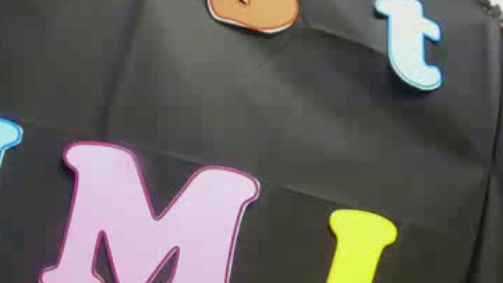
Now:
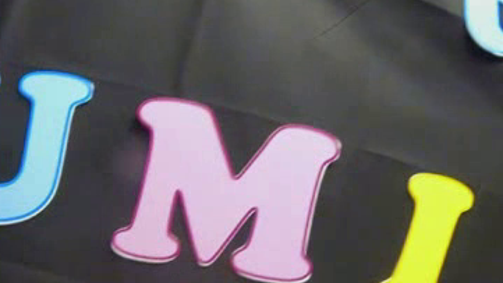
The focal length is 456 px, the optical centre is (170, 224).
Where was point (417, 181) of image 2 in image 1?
[338, 218]
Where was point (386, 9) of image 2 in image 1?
[309, 48]
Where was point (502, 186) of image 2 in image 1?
[427, 217]
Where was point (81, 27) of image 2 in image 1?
[14, 71]
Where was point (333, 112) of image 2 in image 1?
[254, 152]
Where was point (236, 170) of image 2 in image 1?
[157, 211]
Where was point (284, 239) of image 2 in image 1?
[206, 276]
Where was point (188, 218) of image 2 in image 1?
[112, 257]
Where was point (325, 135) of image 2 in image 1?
[245, 176]
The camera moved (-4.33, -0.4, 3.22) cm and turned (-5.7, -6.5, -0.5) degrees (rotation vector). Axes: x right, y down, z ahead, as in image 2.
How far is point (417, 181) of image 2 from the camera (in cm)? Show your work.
Same point in image 1: (338, 218)
Lens distortion: too large to triangulate
Depth ≈ 77.0 cm
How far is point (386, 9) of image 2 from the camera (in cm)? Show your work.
Same point in image 1: (309, 48)
Lens distortion: too large to triangulate
Depth ≈ 72.5 cm
